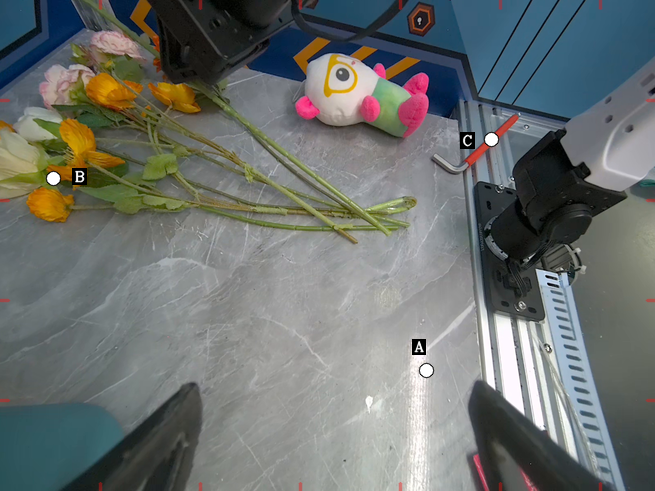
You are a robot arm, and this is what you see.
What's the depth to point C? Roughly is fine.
473 millimeters
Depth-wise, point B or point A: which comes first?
point A
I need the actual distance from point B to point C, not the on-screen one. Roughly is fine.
642 millimeters
